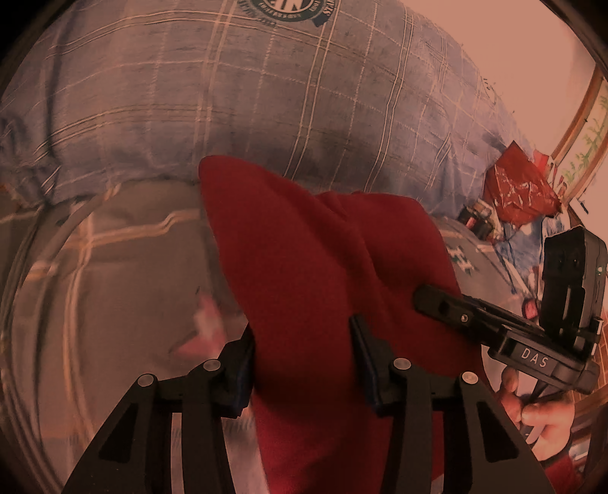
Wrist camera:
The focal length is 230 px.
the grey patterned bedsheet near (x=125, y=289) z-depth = 17.0 centimetres.
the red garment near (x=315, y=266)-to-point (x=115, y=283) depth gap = 5.3 centimetres.
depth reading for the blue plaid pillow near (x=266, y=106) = 27.4 centimetres.
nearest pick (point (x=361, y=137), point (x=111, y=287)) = Point (x=111, y=287).
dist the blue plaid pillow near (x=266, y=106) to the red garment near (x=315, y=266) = 27.2 centimetres.
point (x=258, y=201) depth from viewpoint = 12.9 centimetres.
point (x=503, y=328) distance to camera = 8.8 centimetres.
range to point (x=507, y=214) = 52.4 centimetres.
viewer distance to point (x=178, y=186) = 27.5 centimetres.
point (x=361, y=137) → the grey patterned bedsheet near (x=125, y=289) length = 39.2 centimetres.
